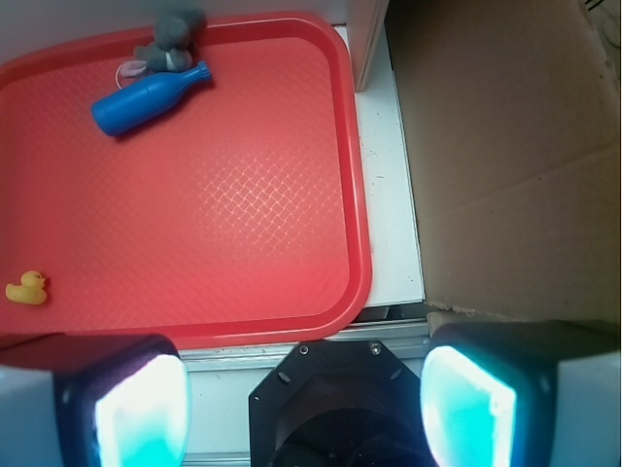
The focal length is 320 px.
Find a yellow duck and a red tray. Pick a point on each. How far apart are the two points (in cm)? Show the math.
Yellow duck: at (25, 287), depth ≈ 28.7 cm
Red tray: at (355, 243), depth ≈ 29.7 cm
Gap in the image plane ≈ 31.6 cm
Depth gap = 29.7 - 28.7 = 1.0 cm
Total distance = √(gap in the image plane² + depth gap²) = √(31.6² + 1.0²) = 31.6 cm
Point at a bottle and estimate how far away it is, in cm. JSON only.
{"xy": [146, 98], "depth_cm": 29.4}
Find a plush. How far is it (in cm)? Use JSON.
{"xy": [171, 44], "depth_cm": 29.2}
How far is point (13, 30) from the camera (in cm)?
27.2
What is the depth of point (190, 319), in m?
0.295
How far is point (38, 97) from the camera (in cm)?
31.8
